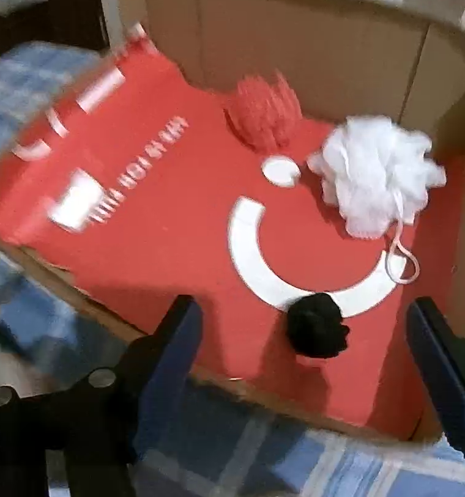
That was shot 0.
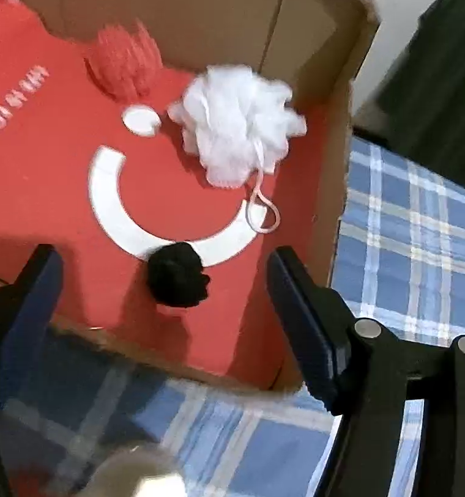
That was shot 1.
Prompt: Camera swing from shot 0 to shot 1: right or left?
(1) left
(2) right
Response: (2) right

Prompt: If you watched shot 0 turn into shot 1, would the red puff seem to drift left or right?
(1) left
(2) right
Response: (1) left

